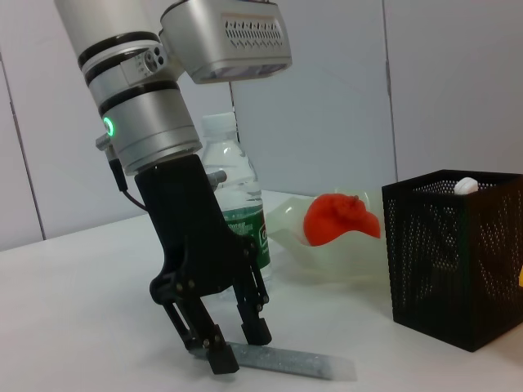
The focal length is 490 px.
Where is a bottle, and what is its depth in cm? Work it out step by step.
Location: (239, 195)
Edge pixels: (210, 116), (270, 282)
Span in the image = sqrt((270 - 210)^2 + (282 - 116)^2) = 177 px
Real span ≈ 17.0 cm
Depth = focal length * real span / span in the image = 490 * 17.0 / 177 = 47.1 cm
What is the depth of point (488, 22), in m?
0.569
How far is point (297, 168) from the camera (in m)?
0.905
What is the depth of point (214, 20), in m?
0.279
